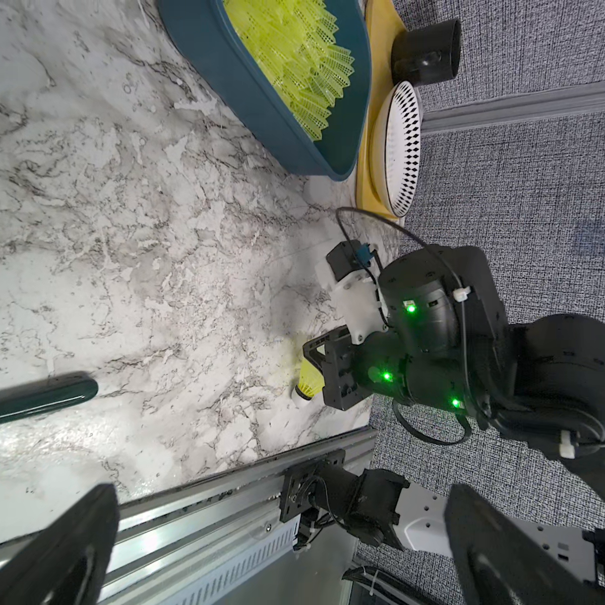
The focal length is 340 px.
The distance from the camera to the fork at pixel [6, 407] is 18.8 cm.
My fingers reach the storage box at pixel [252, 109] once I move 1.8 cm left, 9.9 cm up and 25.9 cm forward.
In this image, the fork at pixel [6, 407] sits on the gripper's left.
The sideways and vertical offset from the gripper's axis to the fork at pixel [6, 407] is 15.0 cm left and 4.3 cm down.
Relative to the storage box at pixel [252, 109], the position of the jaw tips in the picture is lower.
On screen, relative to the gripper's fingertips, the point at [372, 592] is lower.
